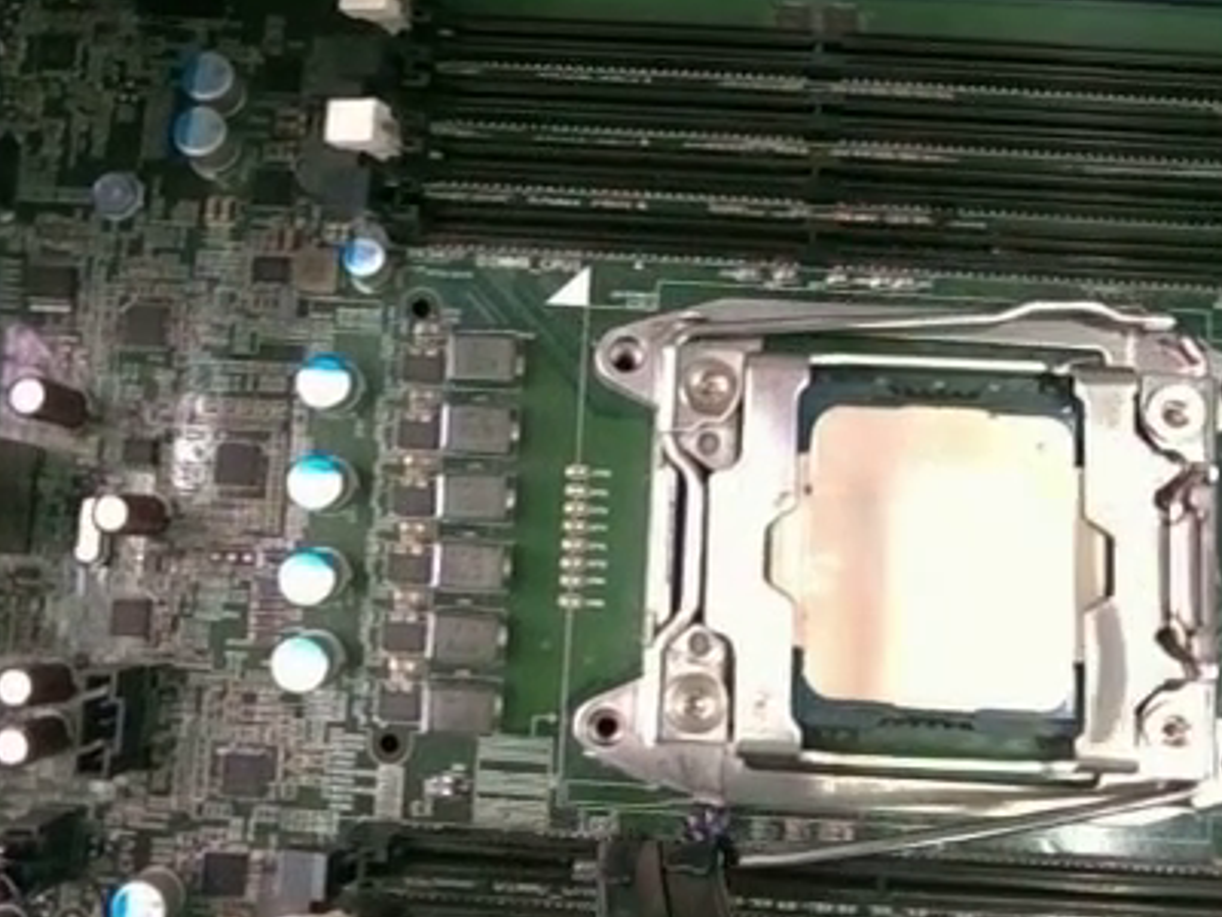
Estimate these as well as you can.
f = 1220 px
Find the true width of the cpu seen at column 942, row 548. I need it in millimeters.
43 mm, roughly.

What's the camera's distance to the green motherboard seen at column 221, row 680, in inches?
It's roughly 7.2 in from the lens.

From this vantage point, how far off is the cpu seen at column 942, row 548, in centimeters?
Roughly 17.7 cm from the viewpoint.

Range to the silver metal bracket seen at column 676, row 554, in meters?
Around 0.181 m.

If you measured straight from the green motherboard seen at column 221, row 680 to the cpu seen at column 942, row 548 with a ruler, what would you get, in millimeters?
110 mm or so.

